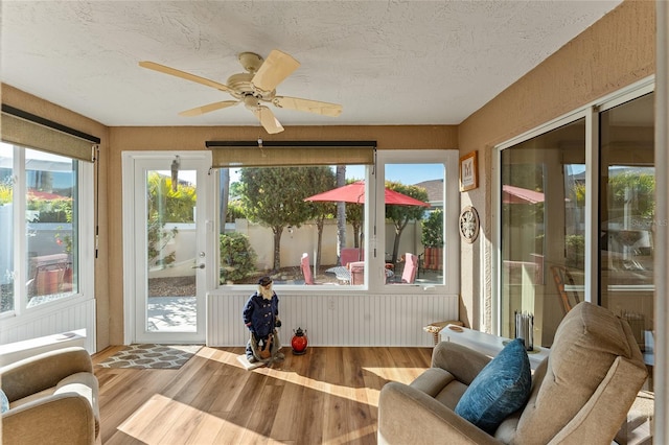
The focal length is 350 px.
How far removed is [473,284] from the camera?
3.42m

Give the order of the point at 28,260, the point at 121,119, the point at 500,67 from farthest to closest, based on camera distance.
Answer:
the point at 121,119
the point at 28,260
the point at 500,67

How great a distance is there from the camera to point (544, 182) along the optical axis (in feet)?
8.31

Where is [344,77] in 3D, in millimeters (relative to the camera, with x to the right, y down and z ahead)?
(71, -1030, 2521)

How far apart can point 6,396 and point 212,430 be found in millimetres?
1122

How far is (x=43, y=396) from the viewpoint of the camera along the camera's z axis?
1.92m

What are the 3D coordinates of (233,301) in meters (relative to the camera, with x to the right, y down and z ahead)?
(-1.06, 0.83, 3.72)

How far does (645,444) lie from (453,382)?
0.86 meters

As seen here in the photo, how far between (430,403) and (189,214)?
312 cm

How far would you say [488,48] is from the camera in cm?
213

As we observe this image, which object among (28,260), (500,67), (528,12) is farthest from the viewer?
(28,260)

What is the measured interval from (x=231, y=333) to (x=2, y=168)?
2371mm

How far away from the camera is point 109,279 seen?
12.3 ft

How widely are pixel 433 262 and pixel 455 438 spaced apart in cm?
247

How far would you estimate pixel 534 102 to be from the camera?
7.91 ft

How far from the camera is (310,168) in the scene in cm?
379

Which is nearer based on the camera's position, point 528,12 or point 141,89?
point 528,12

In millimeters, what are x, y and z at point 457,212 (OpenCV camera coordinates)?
(1299, -105, 3748)

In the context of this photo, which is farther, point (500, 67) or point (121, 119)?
point (121, 119)

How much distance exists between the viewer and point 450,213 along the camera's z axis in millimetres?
3750

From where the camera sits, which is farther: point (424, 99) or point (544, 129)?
point (424, 99)

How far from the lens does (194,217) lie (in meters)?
3.81

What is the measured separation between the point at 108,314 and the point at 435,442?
11.8 feet
